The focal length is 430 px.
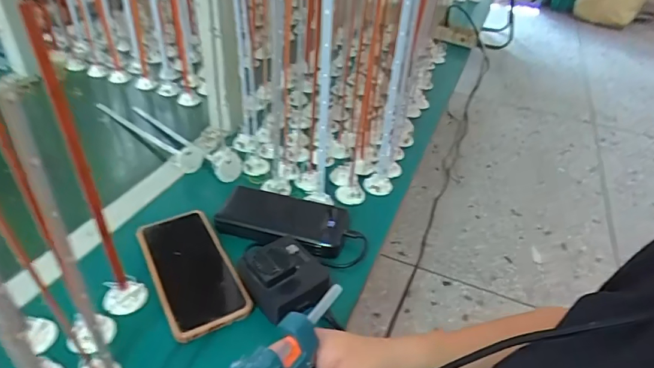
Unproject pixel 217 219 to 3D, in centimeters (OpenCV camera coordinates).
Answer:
(-13.2, 4.2, 52.0)

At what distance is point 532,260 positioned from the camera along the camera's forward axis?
4.992 ft

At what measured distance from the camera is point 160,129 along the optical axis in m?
0.704

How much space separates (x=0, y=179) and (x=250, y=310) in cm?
43.4

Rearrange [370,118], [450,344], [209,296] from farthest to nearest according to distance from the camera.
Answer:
[370,118] > [209,296] > [450,344]

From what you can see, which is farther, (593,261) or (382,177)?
(593,261)

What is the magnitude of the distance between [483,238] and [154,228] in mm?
1334

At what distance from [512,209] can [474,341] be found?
1503 millimetres

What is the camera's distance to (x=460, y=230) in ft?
5.326

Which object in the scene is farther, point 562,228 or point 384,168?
point 562,228

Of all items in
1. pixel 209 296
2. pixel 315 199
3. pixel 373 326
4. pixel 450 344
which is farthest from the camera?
pixel 373 326

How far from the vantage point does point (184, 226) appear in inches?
20.20

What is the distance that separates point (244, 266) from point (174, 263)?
3.13 inches

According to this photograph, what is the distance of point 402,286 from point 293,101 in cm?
85.0

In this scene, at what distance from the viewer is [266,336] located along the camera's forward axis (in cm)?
41.5

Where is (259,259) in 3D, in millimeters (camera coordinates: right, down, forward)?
(-70, 78, 449)

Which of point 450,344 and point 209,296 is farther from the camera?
point 209,296

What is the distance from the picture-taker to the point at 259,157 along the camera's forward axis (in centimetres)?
63.5

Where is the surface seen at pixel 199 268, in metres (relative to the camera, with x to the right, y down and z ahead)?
(-0.138, 0.092, 0.469)

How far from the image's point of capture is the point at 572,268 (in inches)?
58.98

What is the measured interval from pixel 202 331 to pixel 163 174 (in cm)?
26.1

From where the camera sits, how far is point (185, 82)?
821 millimetres

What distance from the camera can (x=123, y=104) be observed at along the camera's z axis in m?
0.849
